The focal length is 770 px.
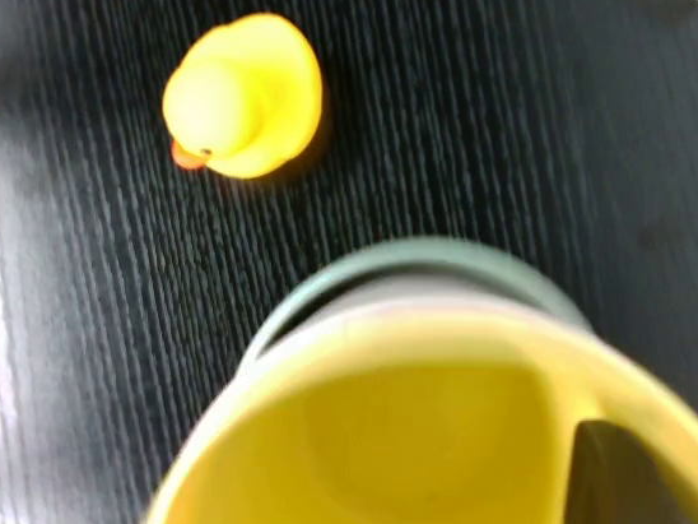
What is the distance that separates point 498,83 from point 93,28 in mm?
142

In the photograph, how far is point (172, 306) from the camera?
0.875 ft

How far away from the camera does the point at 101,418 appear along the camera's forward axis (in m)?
0.272

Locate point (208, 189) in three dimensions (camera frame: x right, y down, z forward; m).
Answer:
(-0.049, -0.025, 0.266)

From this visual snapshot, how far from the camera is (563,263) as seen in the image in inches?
10.14

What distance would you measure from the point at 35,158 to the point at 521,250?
0.172 meters

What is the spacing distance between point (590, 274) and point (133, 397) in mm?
161

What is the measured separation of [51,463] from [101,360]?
0.138 ft

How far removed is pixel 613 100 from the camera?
25.8cm

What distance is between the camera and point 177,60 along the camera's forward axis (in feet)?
0.879

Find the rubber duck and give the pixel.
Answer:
(246,98)

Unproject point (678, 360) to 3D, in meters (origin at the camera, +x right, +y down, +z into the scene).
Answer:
(0.108, 0.032, 0.256)

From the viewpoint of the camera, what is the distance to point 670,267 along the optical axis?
0.859ft

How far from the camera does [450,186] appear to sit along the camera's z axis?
0.261 meters

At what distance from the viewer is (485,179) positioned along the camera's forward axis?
0.260 metres
